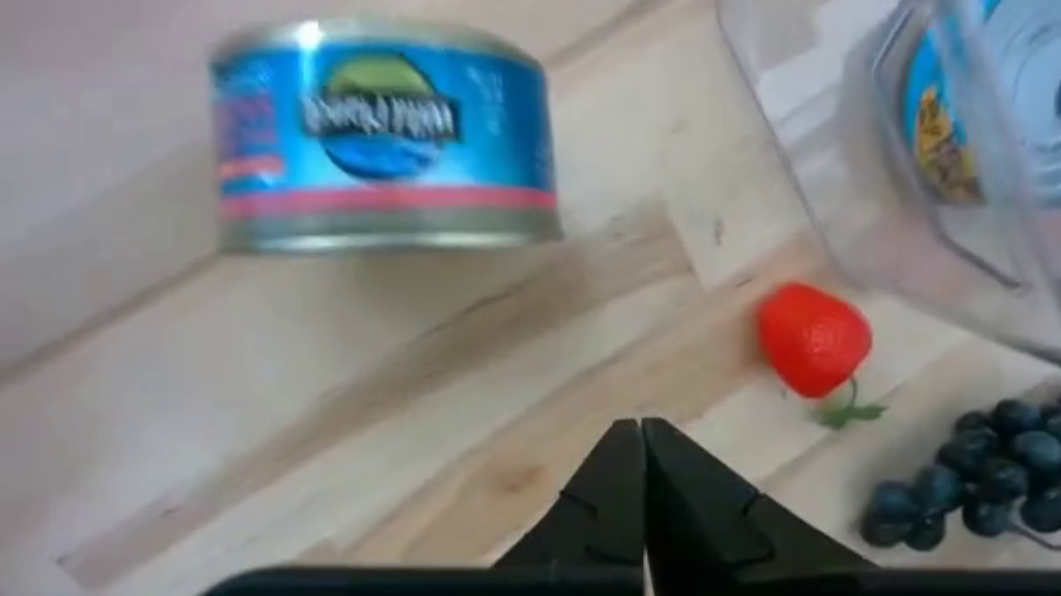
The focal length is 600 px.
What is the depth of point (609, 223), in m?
0.212
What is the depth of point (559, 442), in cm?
22.6
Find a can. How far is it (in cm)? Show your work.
Location: (385, 149)
Edges: (217, 137), (550, 130)
Apparent size = sqrt((550 - 217)^2 + (137 - 130)^2) = 333 px
Actual size: about 6.8 cm
Depth = focal length * actual size / apparent size = 600 * 6.8 / 333 = 12.3 cm
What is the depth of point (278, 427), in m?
0.200
